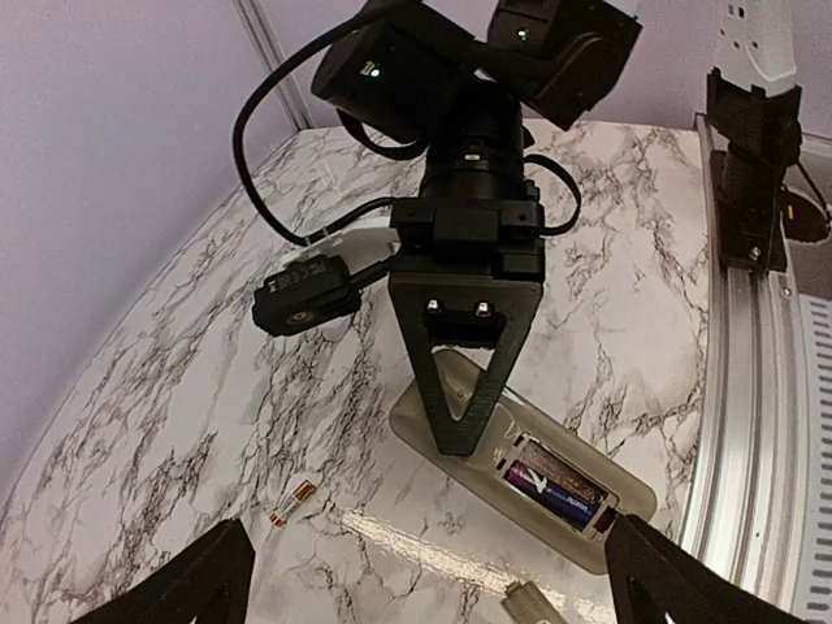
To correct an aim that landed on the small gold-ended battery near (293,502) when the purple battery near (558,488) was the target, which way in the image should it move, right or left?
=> right
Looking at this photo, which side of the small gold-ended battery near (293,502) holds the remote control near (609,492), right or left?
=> right
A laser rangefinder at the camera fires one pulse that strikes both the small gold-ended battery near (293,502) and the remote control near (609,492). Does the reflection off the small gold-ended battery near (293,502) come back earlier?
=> no
